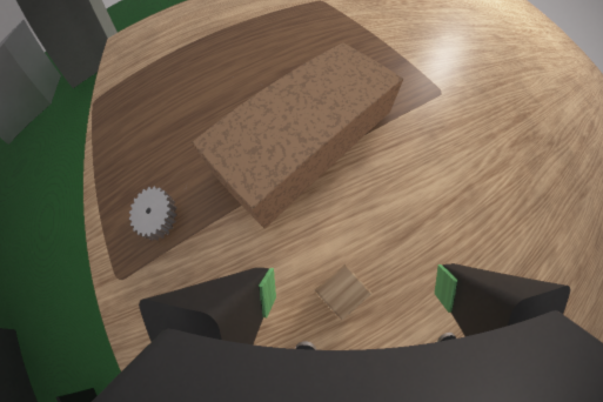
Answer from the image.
- sideways move needed to align with the box at (297, 129)? Measure in cm.
- left 4.2 centimeters
- sideways move needed to align with the gear at (153, 213)? Measure in cm.
- left 18.6 centimeters
- sideways move needed to align with the block at (342, 292)? Measure in cm.
- left 0.5 centimeters
- sideways move needed to align with the spot at pixel (180, 172)? Measure in cm.
- left 17.8 centimeters
- sideways move needed to align with the spot at pixel (322, 243)? Measure in cm.
- left 2.2 centimeters
- sideways move needed to align with the spot at pixel (597, 285)? Measure in cm.
- right 40.7 centimeters
- Would the hand remain short of the block at (342, 292) following a 9 centimeters forward move along its axis? Answer yes or no.
- no
